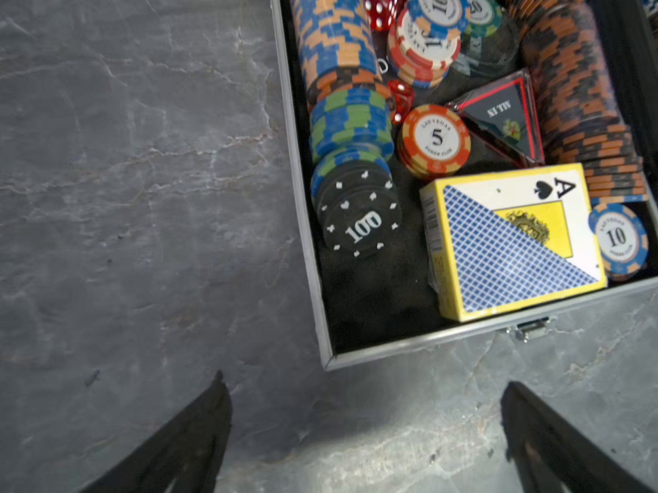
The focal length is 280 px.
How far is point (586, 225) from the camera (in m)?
0.150
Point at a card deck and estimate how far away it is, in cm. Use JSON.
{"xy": [514, 239], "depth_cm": 13.9}
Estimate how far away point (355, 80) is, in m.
0.124
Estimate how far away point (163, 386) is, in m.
0.128
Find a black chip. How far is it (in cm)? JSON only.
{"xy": [360, 222], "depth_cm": 12.7}
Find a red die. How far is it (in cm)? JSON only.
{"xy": [403, 95], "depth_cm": 14.8}
